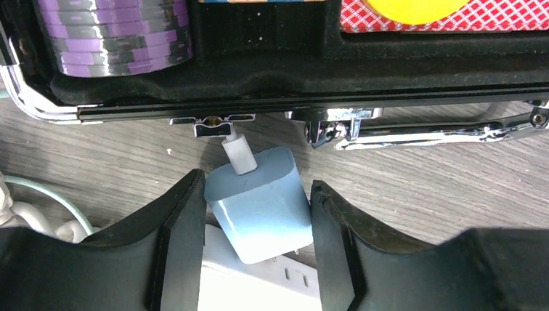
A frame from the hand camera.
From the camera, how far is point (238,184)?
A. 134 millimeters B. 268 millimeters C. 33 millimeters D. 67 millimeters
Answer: A
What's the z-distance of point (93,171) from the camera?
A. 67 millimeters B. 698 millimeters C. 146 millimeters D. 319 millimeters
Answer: C
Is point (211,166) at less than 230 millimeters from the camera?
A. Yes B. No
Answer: A
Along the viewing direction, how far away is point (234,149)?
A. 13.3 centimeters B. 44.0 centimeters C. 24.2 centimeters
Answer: A
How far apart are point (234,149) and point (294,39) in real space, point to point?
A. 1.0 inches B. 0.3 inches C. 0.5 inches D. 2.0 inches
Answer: D
